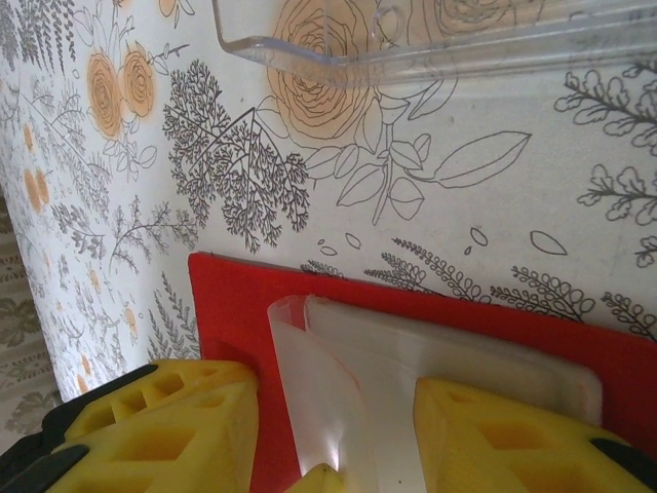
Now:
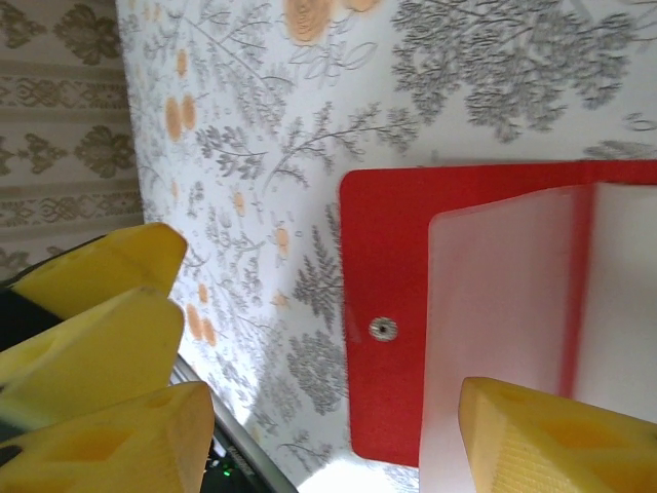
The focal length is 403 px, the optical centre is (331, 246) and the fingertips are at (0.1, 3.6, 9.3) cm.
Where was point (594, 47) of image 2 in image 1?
[287, 179]
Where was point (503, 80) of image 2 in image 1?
[240, 196]
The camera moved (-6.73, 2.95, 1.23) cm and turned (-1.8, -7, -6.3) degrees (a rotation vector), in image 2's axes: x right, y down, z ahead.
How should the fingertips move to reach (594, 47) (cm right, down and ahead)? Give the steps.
In image 1: (287, 179)
Lens distortion: small
With the camera's turn undone = (287, 179) rotated by (1.8, 7, 6.3) degrees = (345, 165)
Shift in x = 345 - 594 = -249 px
Pixels from centre = 345 - 331 = 14 px
Depth = (focal length × move right - pixels from centre × move ahead) / shift = (403 × (-6.73) - 14 × 1.23) / (-249) = (-2712.19 - 17.22) / (-249) = -2729.41 / (-249) = 11.0 cm
Right of the camera = (x - centre x) × depth / focal length = (594 - 331) × 11.0 / 403 = 7.2 cm
Down from the camera = (y - centre y) × depth / focal length = (47 - 246) × 11.0 / 403 = -5.4 cm
Offset = (right, down, depth) - fingertips = (7.2, -5.4, 11.0) - (0.1, 3.6, 9.3) = (7.1, -9.0, 1.7) cm
Is that point where the fingertips would close? no
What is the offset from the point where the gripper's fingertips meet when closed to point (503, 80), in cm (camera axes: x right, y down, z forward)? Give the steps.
In image 1: (240, 196)
Lens distortion: small
With the camera's turn undone = (240, 196) rotated by (1.8, 7, 6.3) degrees = (297, 177)
Shift in x = 297 - 503 = -206 px
Pixels from centre = 297 - 331 = -34 px
Depth = (focal length × move right - pixels from centre × move ahead) / shift = (403 × (-6.73) - (-34) × 1.23) / (-206) = (-2712.19 - (-41.82)) / (-206) = -2670.37 / (-206) = 13.0 cm
Right of the camera = (x - centre x) × depth / focal length = (503 - 331) × 13.0 / 403 = 5.5 cm
Down from the camera = (y - centre y) × depth / focal length = (80 - 246) × 13.0 / 403 = -5.4 cm
Offset = (right, down, depth) - fingertips = (5.5, -5.4, 13.0) - (0.1, 3.6, 9.3) = (5.4, -9.0, 3.7) cm
Is that point where the fingertips would close? no
